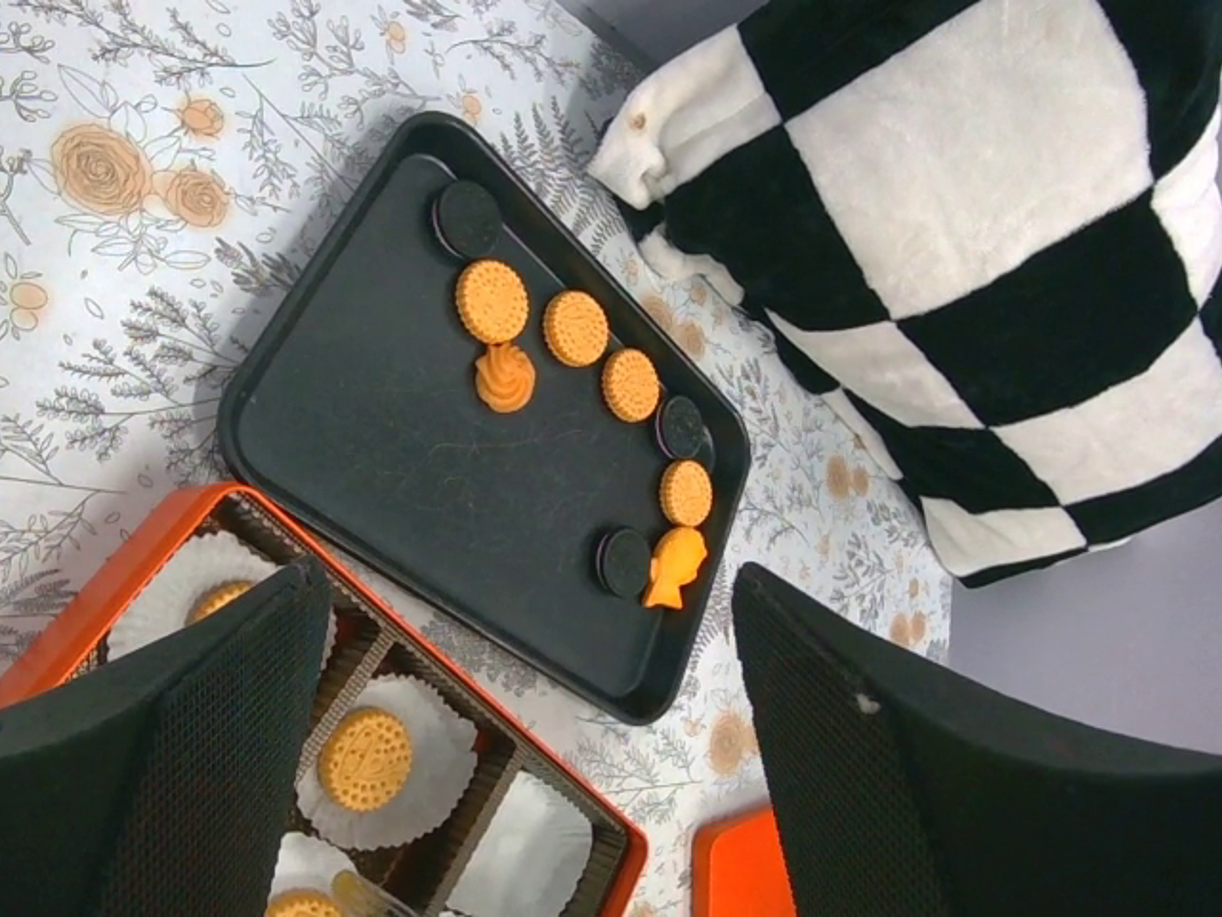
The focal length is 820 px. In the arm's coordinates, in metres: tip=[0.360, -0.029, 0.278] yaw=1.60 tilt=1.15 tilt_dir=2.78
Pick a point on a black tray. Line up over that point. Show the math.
Black tray: pixel (382, 440)
Spot straight below the gripper: (160, 571)
Offset right in the image ≈ 0.121 m
Offset up in the image ≈ 0.070 m
Image right, in the arm's axes = (cos(yaw), sin(yaw)) = (cos(1.60), sin(1.60)) = (-0.029, 1.000)
Image up, in the arm's axes = (-sin(yaw), cos(yaw)) = (-1.000, -0.029)
Move = offset right × image right + offset up × image up = 0.121 × (-0.029, 1.000) + 0.070 × (-1.000, -0.029) = (-0.074, 0.119) m
New position = tip + move = (0.360, -0.029) + (-0.074, 0.119) = (0.286, 0.090) m
Distance to move = √((-0.074)² + 0.119²) = 0.140 m
Already lined up (within 0.02 m)? 0.140 ≥ 0.02, so no
